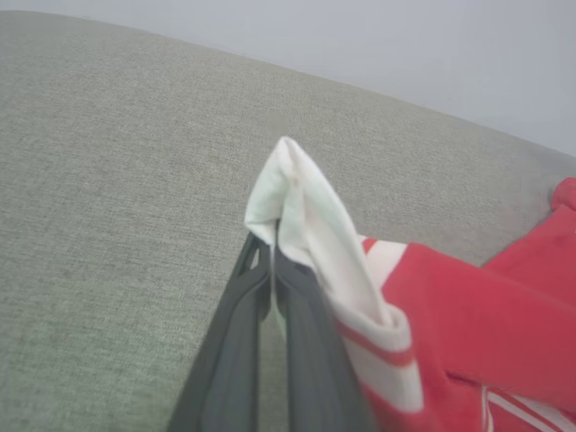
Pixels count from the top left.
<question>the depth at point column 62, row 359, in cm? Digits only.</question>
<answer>11.9</answer>
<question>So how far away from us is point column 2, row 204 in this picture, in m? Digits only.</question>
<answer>0.150</answer>
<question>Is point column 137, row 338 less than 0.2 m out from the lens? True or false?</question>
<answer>true</answer>
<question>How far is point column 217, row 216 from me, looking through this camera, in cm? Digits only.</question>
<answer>17.8</answer>
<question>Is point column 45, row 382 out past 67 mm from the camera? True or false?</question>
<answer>true</answer>
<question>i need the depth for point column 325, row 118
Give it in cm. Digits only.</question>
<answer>28.5</answer>
